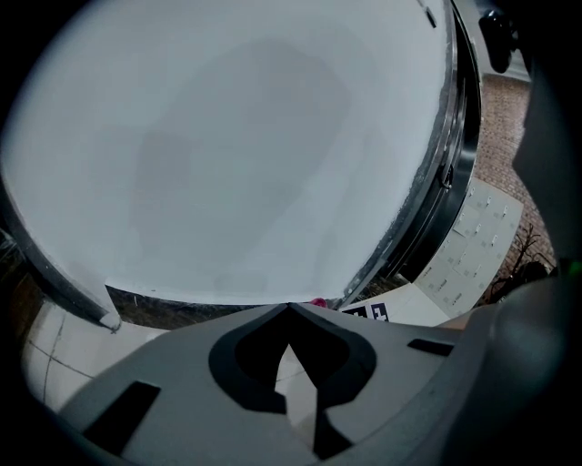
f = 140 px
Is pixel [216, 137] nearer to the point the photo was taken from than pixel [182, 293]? yes
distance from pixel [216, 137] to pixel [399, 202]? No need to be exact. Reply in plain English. Straight line: 16 inches.
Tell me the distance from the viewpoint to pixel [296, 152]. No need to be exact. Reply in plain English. 6 inches.
